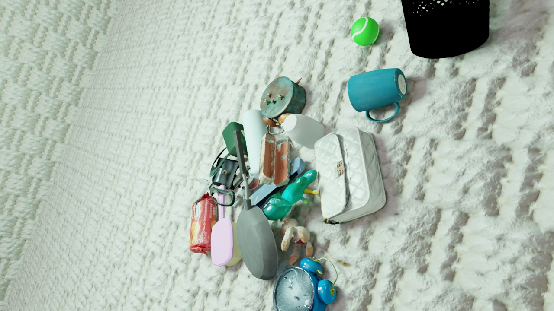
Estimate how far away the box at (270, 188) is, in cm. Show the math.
Opposite edges: (251, 204), (304, 161)
Physical span parallel to the image plane ≈ 17.1 cm
Span in pixels = sqrt((304 - 251)^2 + (204 - 161)^2) = 68 px
Focal length ≈ 400 px
Depth = focal length * physical span / span in pixels = 400 * 17.1 / 68 = 100.6 cm
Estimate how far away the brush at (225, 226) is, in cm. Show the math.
Opposite edges: (217, 193), (229, 266)
Physical span parallel to the image plane ≈ 20.4 cm
Span in pixels = sqrt((229 - 217)^2 + (266 - 193)^2) = 74 px
Depth = focal length * physical span / span in pixels = 400 * 20.4 / 74 = 110.3 cm
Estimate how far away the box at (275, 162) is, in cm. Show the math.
Opposite edges: (271, 134), (267, 184)
Physical span parallel to the image plane ≈ 12.4 cm
Span in pixels = sqrt((271 - 267)^2 + (184 - 134)^2) = 50 px
Depth = focal length * physical span / span in pixels = 400 * 12.4 / 50 = 99.2 cm
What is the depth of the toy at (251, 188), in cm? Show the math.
Opposite edges: (234, 203), (259, 184)
Physical span parallel to the image plane ≈ 8.6 cm
Span in pixels = sqrt((259 - 234)^2 + (203 - 184)^2) = 31 px
Depth = focal length * physical span / span in pixels = 400 * 8.6 / 31 = 111.0 cm
